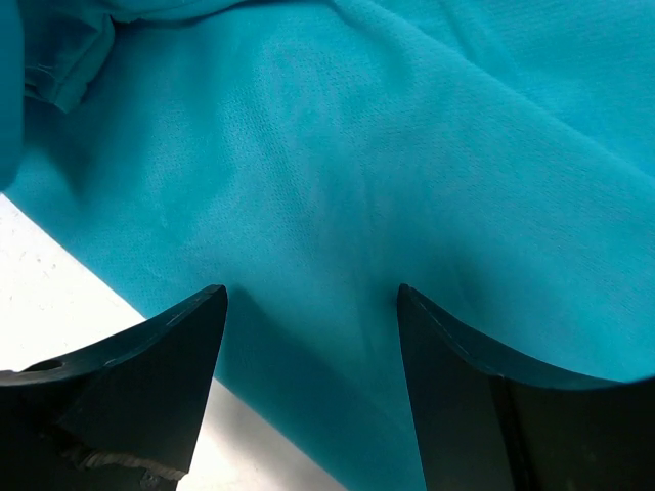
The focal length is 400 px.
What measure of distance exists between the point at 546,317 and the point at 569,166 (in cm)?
5.1

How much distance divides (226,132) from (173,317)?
2.95 inches

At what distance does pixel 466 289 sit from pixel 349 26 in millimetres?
101

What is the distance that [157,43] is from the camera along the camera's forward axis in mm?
154

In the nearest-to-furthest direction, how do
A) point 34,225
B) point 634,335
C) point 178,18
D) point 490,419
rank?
point 490,419
point 634,335
point 178,18
point 34,225

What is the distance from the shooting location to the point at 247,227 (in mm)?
152

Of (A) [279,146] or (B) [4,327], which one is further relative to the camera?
(B) [4,327]

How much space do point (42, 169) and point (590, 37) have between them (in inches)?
8.30

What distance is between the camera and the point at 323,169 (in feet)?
0.474

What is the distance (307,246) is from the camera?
0.149 meters

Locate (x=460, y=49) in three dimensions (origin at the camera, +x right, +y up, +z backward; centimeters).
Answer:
(4.4, 6.7, -13.1)

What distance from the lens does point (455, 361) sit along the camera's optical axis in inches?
3.35

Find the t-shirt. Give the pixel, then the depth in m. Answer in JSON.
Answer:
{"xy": [338, 153], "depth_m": 0.143}

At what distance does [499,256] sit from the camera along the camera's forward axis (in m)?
0.136

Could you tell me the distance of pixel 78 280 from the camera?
179 millimetres

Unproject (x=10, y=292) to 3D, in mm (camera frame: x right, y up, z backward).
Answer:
(-150, -19, -188)

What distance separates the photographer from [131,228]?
0.164 meters

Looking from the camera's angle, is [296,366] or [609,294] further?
[296,366]
